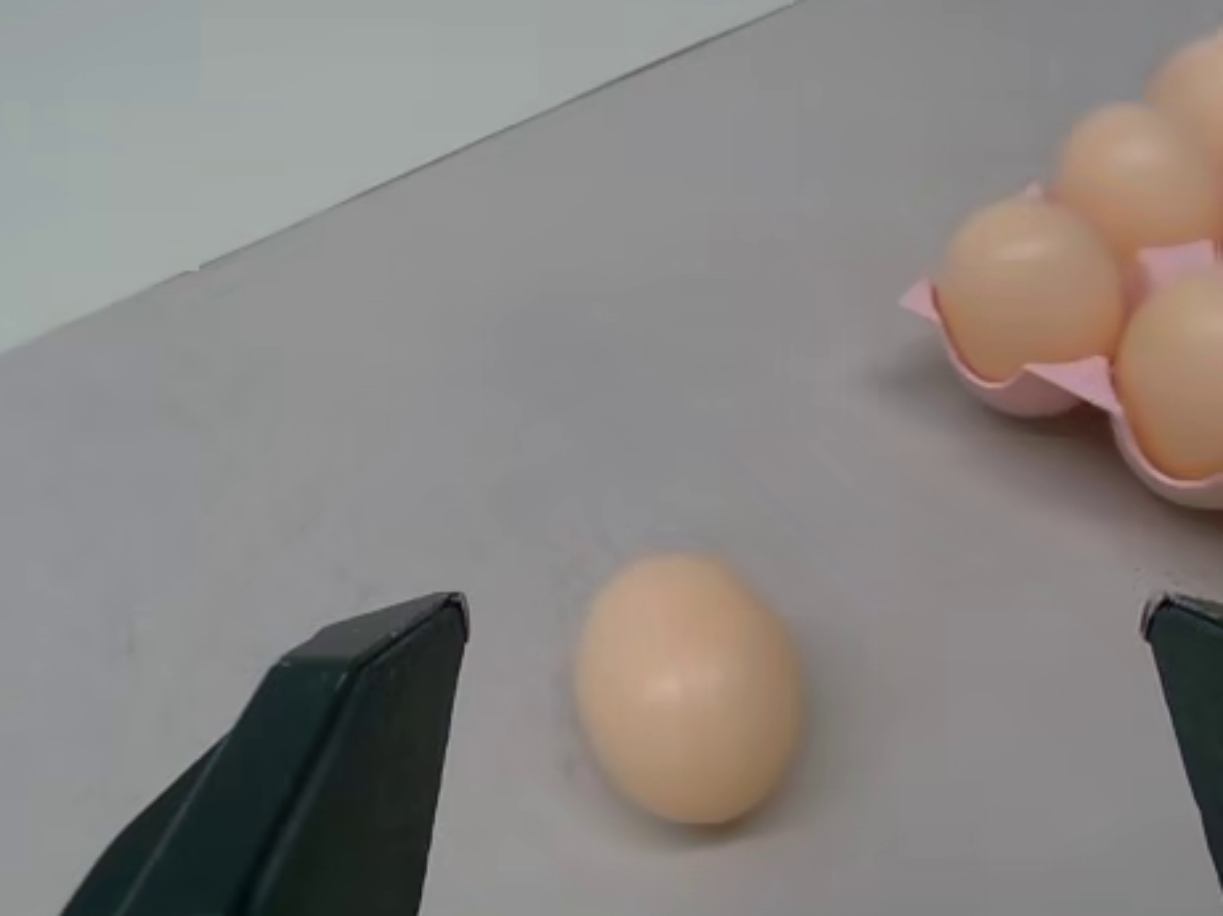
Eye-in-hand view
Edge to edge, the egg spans 4 centimetres.
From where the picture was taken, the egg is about 16 centimetres away.
